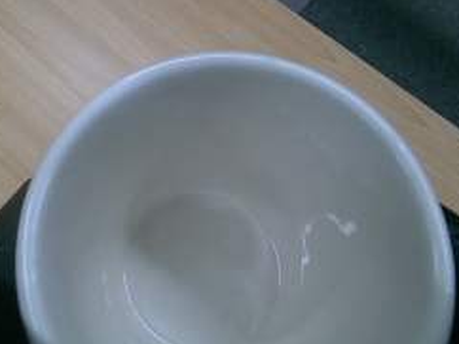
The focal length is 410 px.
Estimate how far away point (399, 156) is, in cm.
7.3
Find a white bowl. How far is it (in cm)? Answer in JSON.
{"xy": [236, 261], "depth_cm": 9.7}
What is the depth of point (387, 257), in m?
0.076
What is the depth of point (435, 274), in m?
0.067
